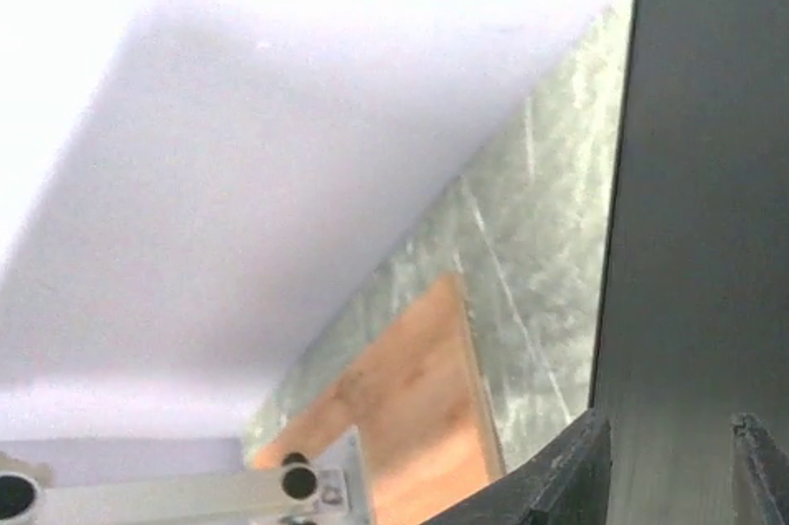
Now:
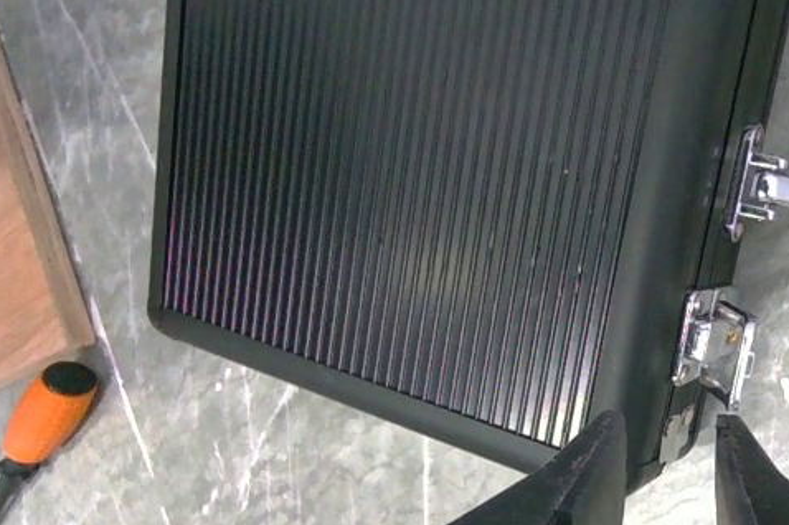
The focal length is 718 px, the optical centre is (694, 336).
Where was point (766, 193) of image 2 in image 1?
out of view
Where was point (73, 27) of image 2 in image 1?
[520, 324]
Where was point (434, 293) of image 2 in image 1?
out of view
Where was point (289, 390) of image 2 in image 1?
out of view
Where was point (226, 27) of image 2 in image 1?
[657, 348]
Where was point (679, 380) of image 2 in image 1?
out of view
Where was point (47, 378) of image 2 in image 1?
out of view
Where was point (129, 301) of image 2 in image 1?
out of view
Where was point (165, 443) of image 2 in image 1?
out of view
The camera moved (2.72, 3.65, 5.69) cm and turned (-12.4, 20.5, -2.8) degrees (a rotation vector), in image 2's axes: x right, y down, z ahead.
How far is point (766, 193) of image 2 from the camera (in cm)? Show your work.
In image 1: out of view, so can't triangulate
Depth ≈ 21.1 cm
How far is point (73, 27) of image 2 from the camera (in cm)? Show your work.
In image 1: (520, 324)
Lens distortion: too large to triangulate
Depth ≈ 35.4 cm
